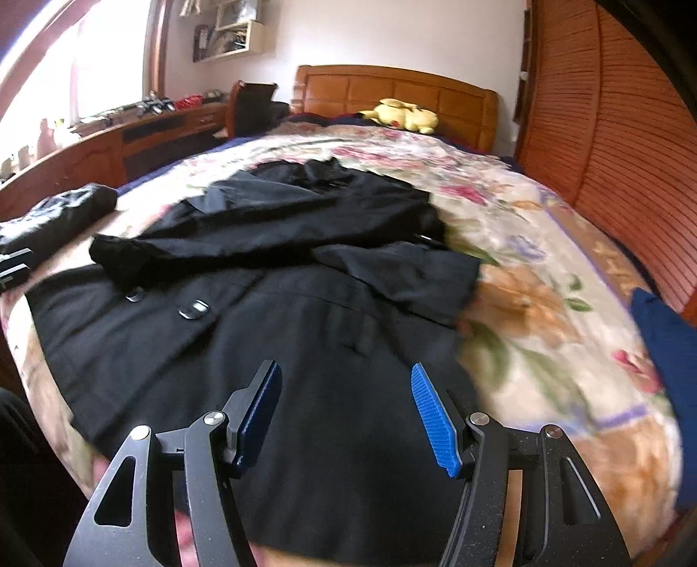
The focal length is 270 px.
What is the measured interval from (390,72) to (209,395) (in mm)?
1908

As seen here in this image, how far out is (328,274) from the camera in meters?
0.22

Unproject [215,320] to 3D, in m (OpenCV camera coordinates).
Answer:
(-0.084, 0.014, 0.163)

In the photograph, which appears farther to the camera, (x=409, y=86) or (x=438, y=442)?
(x=409, y=86)

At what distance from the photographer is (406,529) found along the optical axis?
0.08 metres

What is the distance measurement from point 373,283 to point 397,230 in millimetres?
96

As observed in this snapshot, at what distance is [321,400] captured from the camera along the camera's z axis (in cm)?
12.9

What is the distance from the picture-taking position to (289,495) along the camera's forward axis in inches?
3.56

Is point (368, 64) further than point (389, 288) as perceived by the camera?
Yes

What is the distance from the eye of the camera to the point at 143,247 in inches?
7.21

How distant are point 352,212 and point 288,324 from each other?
0.17 m

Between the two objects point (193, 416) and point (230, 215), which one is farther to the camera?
point (230, 215)

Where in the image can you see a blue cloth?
(671, 340)

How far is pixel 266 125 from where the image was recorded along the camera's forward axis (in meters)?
1.22

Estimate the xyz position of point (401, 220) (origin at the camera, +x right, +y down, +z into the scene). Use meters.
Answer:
(0.059, -0.083, 0.289)

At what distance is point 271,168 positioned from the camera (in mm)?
469

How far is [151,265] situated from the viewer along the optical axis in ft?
0.62

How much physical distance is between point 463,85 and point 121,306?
198.7 cm
